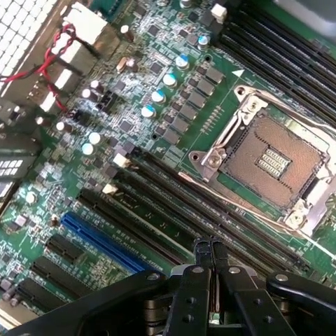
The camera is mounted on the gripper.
The distance between the lens and point (216, 149) is 18.9 cm.
Seen from the camera, the empty CPU socket at (270, 161) lies at a depth of 18.9 cm.
From point (216, 149) to the empty CPU socket at (270, 161) it is 3.9 cm.
